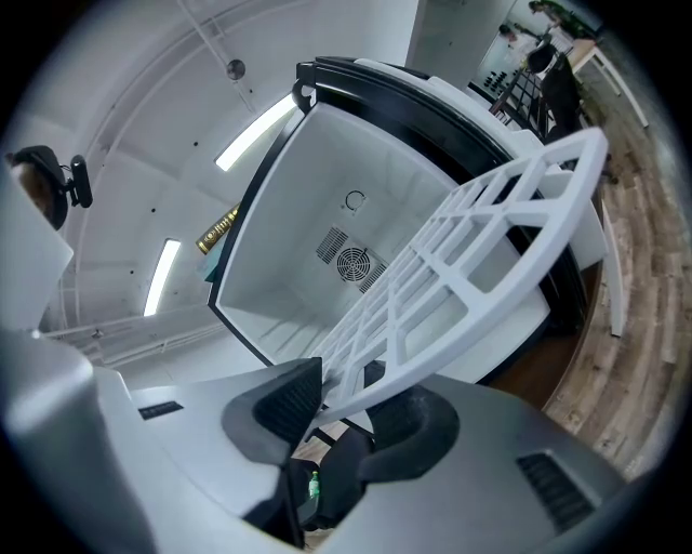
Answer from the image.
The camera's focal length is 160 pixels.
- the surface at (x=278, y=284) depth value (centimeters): 41.2
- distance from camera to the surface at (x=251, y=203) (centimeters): 19.4
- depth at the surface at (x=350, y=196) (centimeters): 34.9
